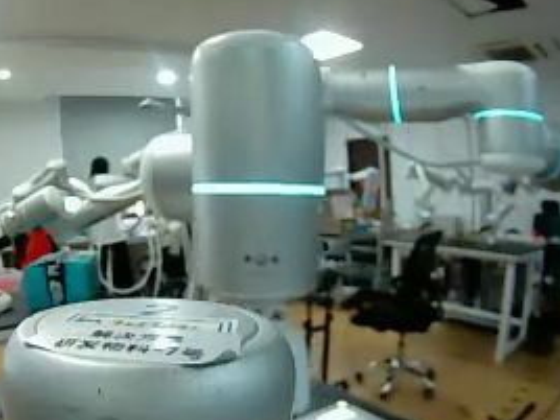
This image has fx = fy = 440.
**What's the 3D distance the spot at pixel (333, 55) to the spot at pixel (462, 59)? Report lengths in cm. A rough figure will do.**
Roughly 145 cm.

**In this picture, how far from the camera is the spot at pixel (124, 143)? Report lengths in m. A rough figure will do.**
About 5.14 m from the camera.

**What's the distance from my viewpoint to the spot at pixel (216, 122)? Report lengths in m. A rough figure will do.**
0.29 m or so.

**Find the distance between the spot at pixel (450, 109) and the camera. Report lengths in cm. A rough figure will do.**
About 69 cm from the camera.

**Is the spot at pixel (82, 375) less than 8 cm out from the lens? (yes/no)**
Yes

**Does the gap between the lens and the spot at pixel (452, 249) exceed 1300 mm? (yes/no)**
Yes

